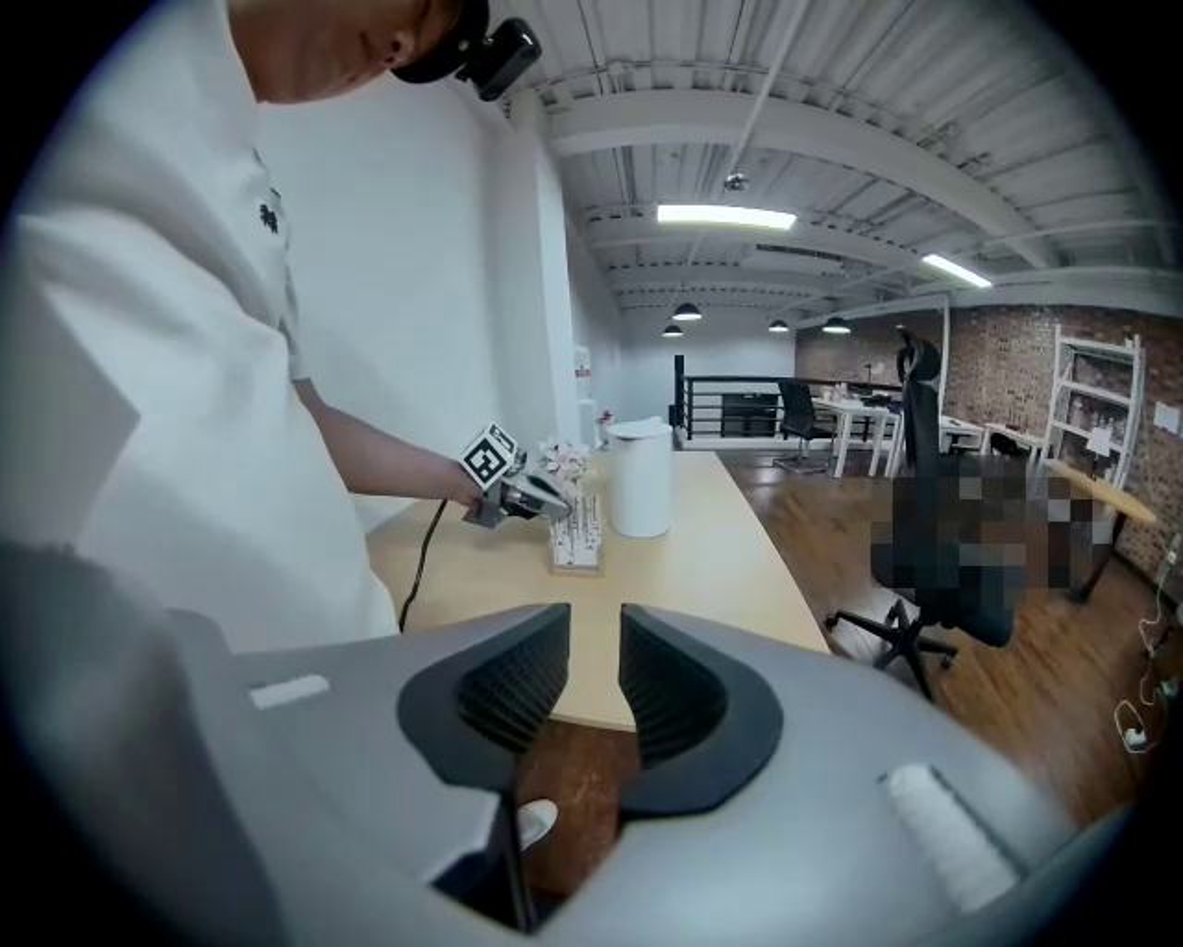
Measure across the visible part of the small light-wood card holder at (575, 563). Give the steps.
Actual span ≈ 8.7 cm
Edge pixels: (551, 536), (601, 536)
Span in the image = 601 − 551 = 50 px
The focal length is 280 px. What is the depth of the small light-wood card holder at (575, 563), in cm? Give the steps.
Depth = focal length × actual span ÷ span in the image = 280 × 8.7 ÷ 50 = 48.7 cm
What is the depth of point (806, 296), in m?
4.178
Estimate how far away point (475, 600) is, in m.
0.435
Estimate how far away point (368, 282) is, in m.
0.612
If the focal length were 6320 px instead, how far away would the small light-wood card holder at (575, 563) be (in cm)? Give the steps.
Depth = focal length × actual span ÷ span in the image = 6320 × 8.7 ÷ 50 = 1099.7 cm
